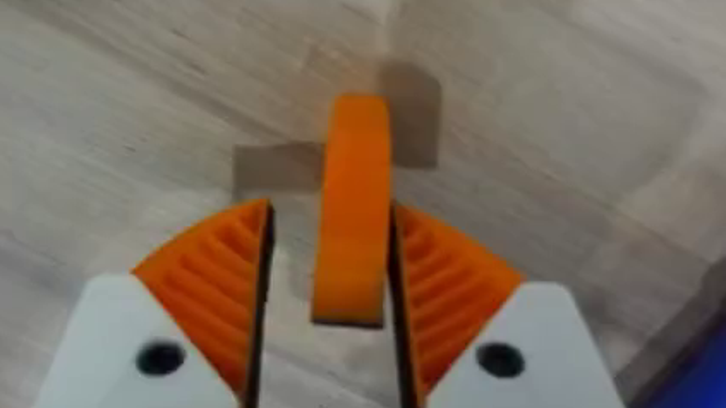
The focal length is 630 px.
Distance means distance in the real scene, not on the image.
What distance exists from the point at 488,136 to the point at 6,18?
0.609 feet

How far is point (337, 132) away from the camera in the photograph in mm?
191

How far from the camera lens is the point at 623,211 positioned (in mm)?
257

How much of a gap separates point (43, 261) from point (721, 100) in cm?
27.9

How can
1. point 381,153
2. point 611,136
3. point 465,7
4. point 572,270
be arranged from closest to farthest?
point 381,153 → point 465,7 → point 611,136 → point 572,270

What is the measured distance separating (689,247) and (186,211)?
0.674 ft

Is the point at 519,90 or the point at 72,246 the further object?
the point at 72,246

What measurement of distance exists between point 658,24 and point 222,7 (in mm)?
155

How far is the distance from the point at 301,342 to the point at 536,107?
5.59 inches

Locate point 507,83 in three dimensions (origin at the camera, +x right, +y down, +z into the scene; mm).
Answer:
(53, -45, 235)

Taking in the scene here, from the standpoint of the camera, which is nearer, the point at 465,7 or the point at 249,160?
the point at 465,7

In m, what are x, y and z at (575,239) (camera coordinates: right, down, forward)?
(0.086, 0.014, 0.262)

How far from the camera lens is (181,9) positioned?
0.223 meters

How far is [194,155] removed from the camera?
0.805ft

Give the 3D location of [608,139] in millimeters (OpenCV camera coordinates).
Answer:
(93, -25, 245)

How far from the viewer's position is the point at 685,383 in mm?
270

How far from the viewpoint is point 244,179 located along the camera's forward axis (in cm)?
25.0

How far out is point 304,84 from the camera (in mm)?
234

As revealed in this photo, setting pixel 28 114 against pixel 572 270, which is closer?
pixel 28 114

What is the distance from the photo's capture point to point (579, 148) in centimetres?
24.6

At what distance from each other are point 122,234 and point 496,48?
16.7 cm

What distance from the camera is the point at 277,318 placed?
277 millimetres

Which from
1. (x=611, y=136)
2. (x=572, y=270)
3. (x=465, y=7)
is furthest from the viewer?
(x=572, y=270)
